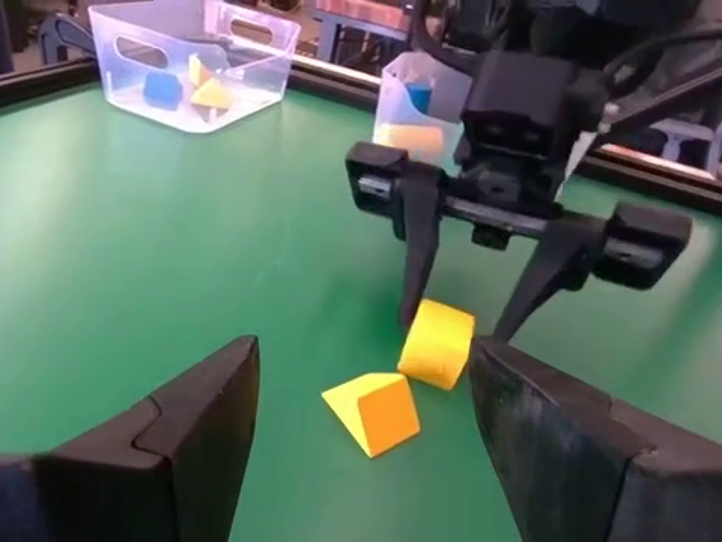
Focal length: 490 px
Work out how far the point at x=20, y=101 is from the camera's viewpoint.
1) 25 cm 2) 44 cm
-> 2
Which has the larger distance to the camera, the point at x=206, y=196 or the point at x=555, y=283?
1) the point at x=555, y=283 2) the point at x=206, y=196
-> 2
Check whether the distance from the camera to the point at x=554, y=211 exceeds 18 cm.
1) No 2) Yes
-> 2
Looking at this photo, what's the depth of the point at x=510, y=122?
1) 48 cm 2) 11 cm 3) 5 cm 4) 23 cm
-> 4
